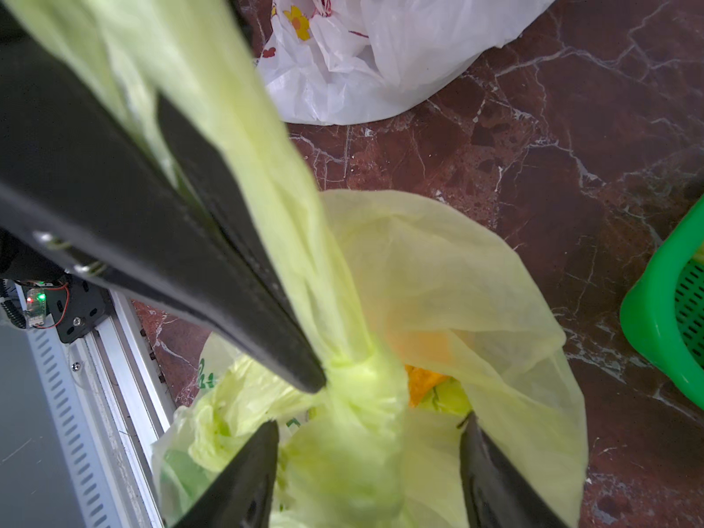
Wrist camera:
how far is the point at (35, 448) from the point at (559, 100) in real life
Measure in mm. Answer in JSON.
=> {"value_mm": 696}
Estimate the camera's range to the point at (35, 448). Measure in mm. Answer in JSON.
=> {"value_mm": 364}
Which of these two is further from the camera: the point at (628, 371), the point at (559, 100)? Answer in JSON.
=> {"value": "point at (559, 100)"}
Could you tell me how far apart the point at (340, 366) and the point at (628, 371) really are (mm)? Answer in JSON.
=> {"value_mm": 313}
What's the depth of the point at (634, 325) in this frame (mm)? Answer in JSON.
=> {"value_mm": 224}
